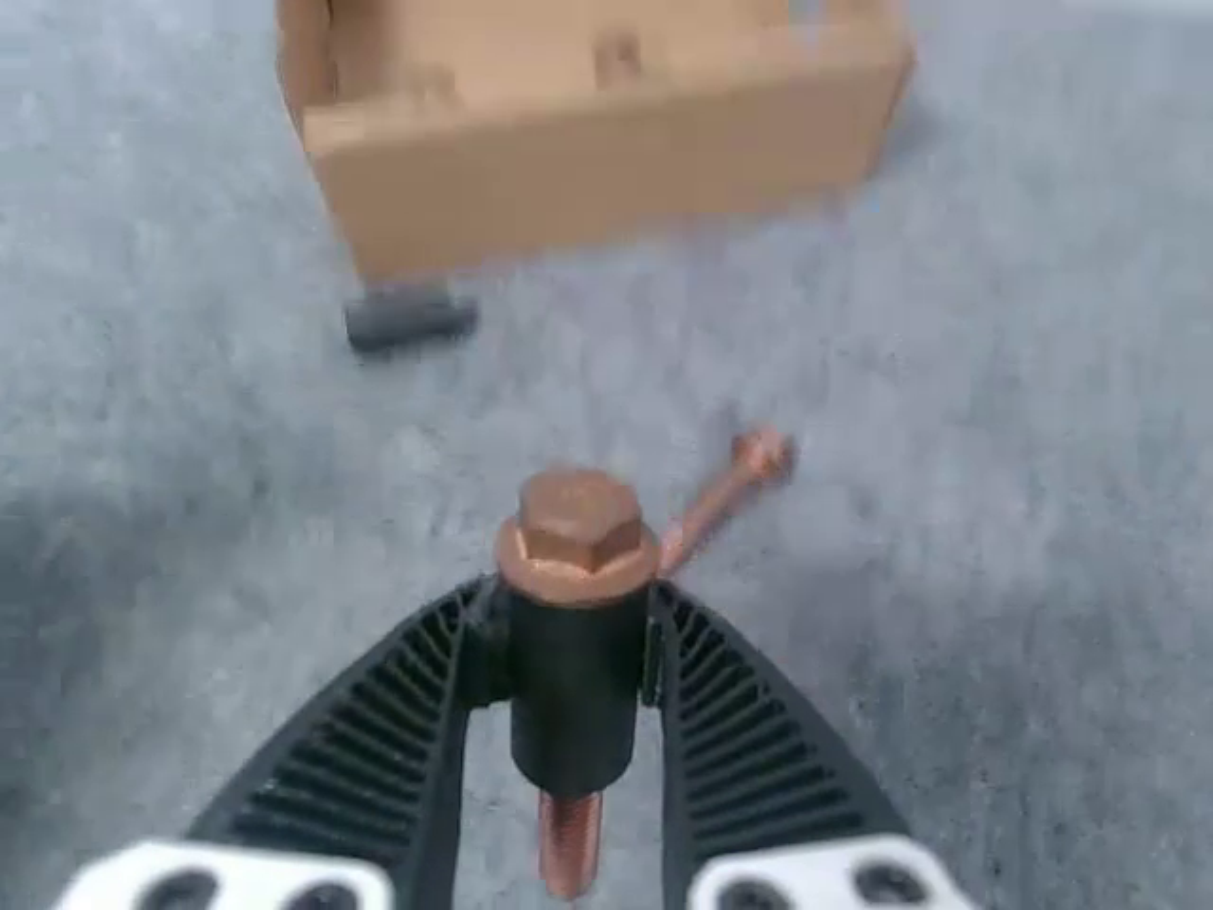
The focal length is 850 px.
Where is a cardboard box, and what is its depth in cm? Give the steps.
Pixel: (474, 131)
Opposite edges: (302, 141), (882, 141)
Apparent size = 882 - 302 = 580 px
Physical size: about 18.9 cm
Distance = focal length * physical size / apparent size = 850 * 18.9 / 580 = 27.7 cm
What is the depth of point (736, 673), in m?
0.106
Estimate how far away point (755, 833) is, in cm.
8.4
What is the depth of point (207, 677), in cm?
23.5
